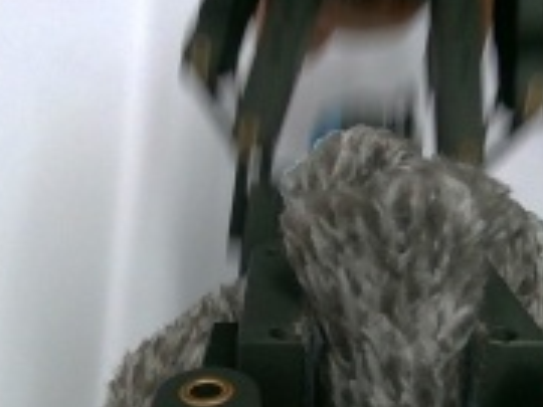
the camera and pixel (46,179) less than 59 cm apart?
yes

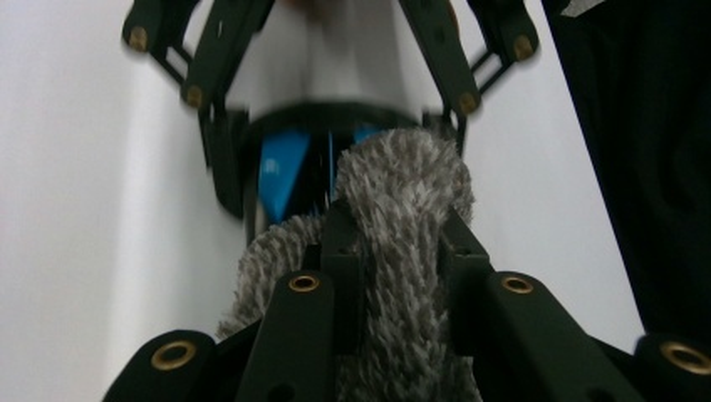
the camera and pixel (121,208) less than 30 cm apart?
yes

